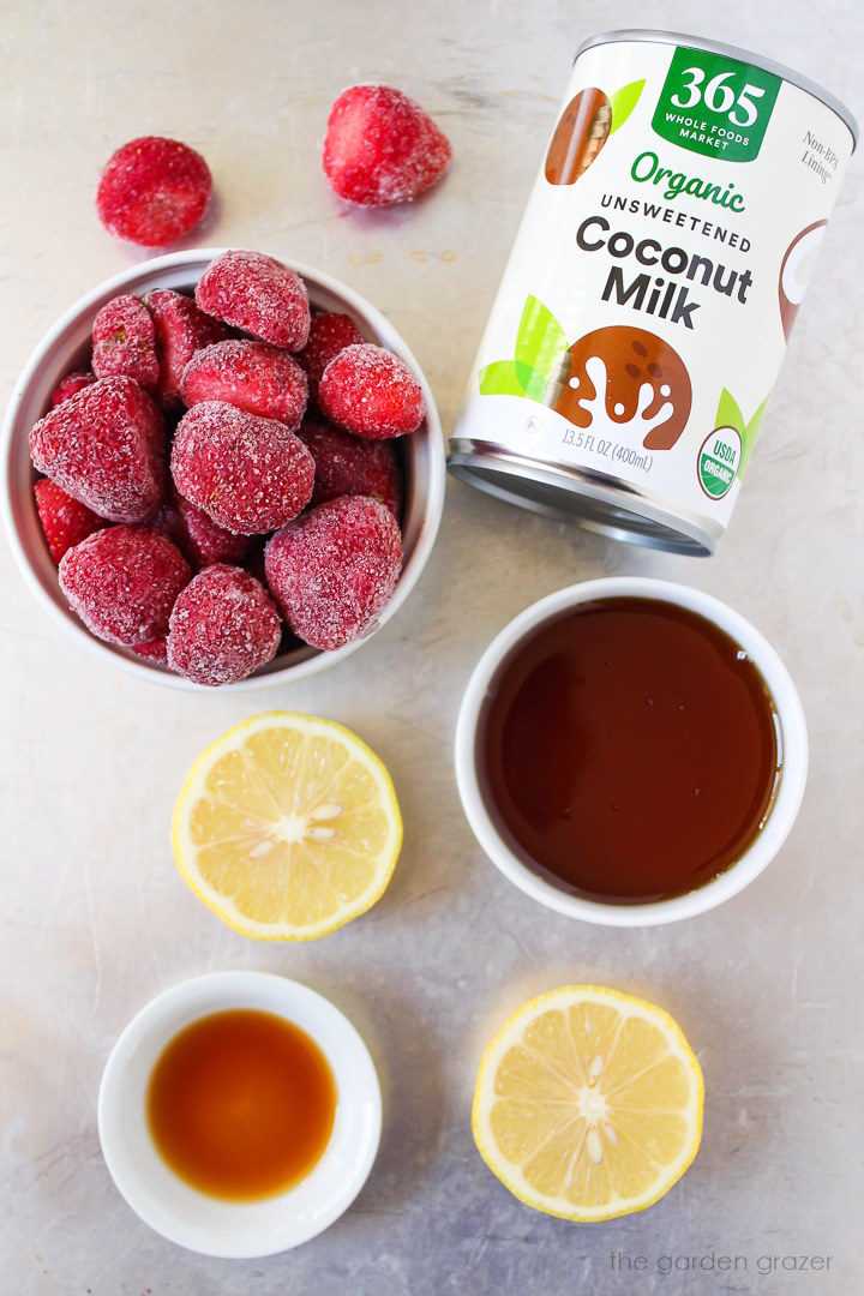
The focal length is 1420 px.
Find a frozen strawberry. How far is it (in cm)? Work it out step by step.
Position in the image: (335, 569)
Edges: (300, 637), (371, 499)
Apparent size = sqrt((371 - 300)^2 + (637 - 499)^2) = 155 px
Real size: about 3.5 cm
Distance = focal length * real size / apparent size = 1420 * 3.5 / 155 = 32.1 cm
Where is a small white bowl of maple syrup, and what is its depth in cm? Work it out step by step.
Position in the image: (631, 750)
Edges: (462, 699), (799, 805)
Apparent size = sqrt((799 - 462)^2 + (805 - 699)^2) = 353 px
Real size: about 9.1 cm
Distance = focal length * real size / apparent size = 1420 * 9.1 / 353 = 36.6 cm
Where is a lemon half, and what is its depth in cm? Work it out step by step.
Position in the image: (588, 1104)
Edges: (555, 1213), (622, 995)
Apparent size = sqrt((622 - 555)^2 + (1213 - 995)^2) = 228 px
Real size: about 5.9 cm
Distance = focal length * real size / apparent size = 1420 * 5.9 / 228 = 36.7 cm
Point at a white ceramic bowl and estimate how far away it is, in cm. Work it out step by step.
Position in the image: (756, 846)
Edges: (456, 738), (805, 772)
Apparent size = sqrt((805 - 456)^2 + (772 - 738)^2) = 351 px
Real size: about 8.8 cm
Distance = focal length * real size / apparent size = 1420 * 8.8 / 351 = 35.6 cm
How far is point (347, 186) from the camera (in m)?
0.381
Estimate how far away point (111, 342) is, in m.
0.326
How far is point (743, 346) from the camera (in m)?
0.325
